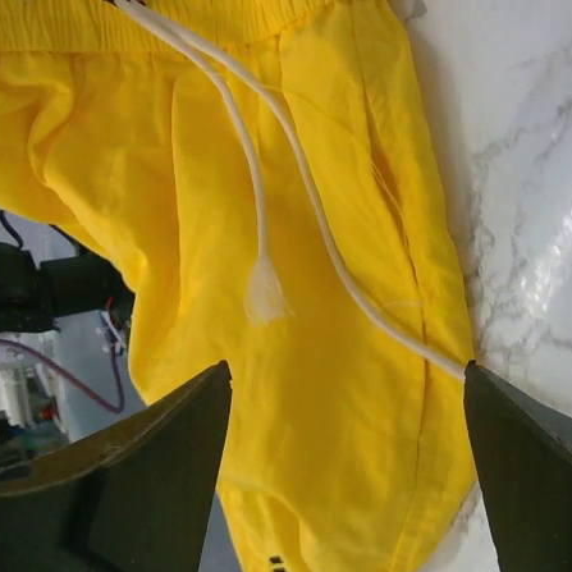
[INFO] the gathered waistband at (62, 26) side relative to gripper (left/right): left
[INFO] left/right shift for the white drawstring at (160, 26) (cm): left 9
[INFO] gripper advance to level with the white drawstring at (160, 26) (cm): 17
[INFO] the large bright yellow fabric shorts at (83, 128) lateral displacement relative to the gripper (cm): left 14
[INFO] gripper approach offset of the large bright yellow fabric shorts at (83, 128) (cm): 16
